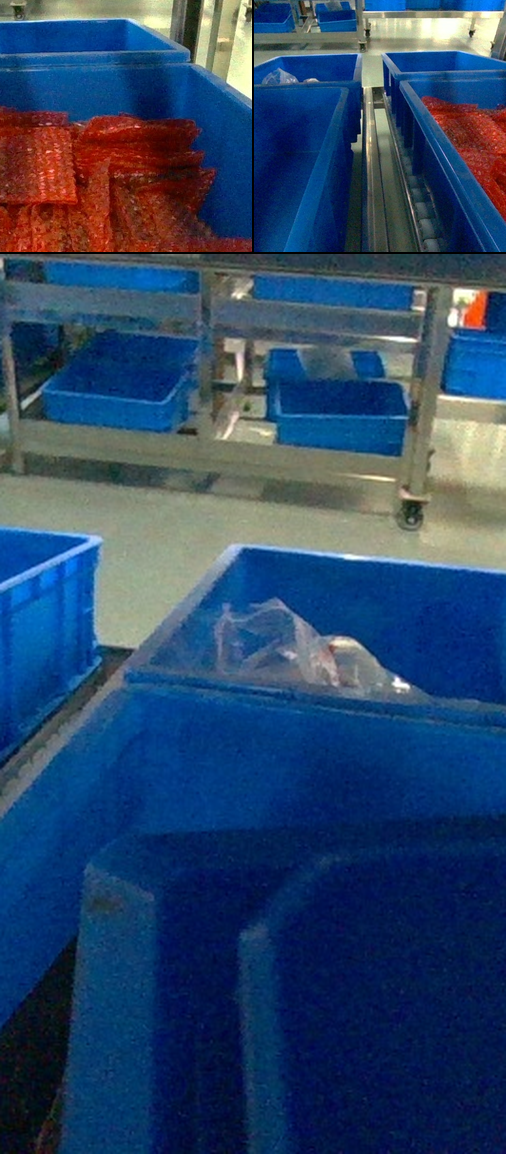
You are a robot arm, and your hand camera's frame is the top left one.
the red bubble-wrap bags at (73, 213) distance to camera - 0.34 meters
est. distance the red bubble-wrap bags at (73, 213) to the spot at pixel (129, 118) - 0.15 meters
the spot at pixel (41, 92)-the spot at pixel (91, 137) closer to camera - the spot at pixel (91, 137)
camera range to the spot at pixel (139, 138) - 0.44 meters
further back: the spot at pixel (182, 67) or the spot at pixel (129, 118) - the spot at pixel (182, 67)
